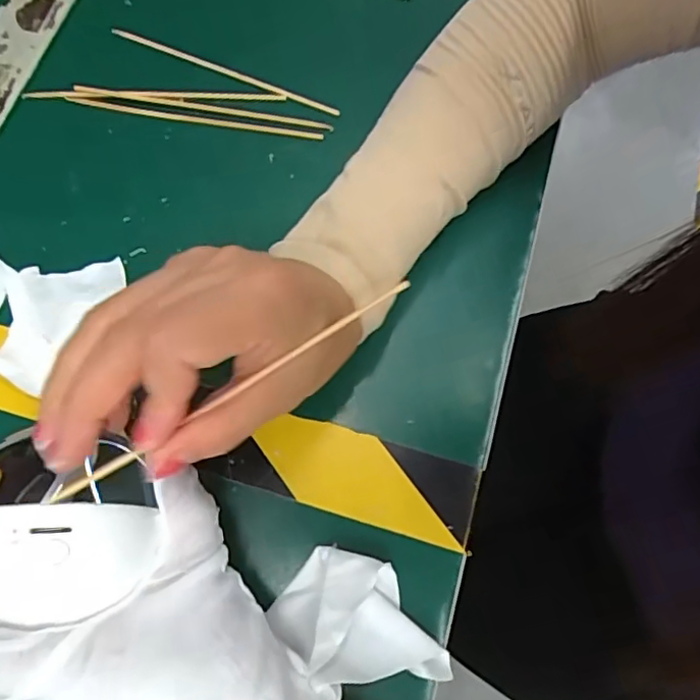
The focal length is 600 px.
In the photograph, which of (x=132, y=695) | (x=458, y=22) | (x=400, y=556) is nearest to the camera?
(x=132, y=695)

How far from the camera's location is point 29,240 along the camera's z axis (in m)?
0.306

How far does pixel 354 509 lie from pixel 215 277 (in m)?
0.129

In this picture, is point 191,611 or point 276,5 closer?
point 191,611

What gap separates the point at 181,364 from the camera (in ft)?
0.601

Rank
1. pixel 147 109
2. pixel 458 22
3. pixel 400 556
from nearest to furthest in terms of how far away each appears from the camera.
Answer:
pixel 400 556 → pixel 458 22 → pixel 147 109

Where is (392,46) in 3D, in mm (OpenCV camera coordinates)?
(30, -210, 419)

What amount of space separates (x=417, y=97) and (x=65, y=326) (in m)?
0.198

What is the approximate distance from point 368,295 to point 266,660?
0.141 meters

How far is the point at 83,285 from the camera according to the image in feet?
0.970

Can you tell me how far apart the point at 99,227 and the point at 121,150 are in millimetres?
52

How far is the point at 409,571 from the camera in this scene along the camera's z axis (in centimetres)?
26.1

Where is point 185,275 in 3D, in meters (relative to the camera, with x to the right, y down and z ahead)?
(-0.055, -0.025, 0.200)

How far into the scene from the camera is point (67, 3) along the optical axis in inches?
14.51

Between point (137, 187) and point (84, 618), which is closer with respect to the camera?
point (84, 618)

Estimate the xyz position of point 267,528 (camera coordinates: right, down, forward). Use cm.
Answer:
(-3.7, 8.0, 26.6)

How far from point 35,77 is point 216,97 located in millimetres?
106

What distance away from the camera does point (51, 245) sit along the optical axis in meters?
0.305

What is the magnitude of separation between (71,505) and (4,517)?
19 millimetres

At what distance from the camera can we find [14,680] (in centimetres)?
17.6

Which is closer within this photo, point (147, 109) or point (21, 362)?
point (21, 362)

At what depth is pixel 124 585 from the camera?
20.1 cm

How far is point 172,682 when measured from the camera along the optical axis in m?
0.192
